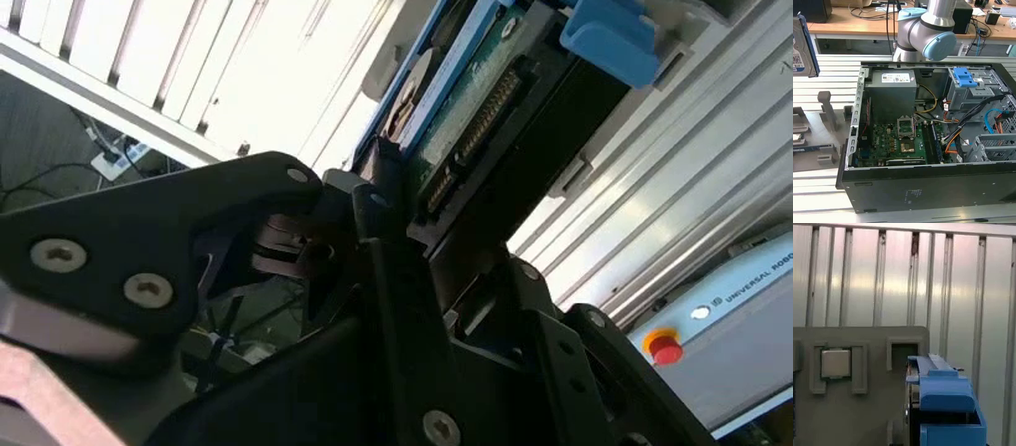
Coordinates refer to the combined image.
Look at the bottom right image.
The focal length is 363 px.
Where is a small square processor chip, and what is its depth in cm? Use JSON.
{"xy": [836, 363], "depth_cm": 40.8}
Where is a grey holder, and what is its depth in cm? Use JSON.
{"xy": [841, 408], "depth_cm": 41.5}
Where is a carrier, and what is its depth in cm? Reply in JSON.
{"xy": [946, 444], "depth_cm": 11.5}
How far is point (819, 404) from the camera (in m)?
0.415
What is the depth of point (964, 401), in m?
0.118
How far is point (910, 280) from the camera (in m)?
0.433
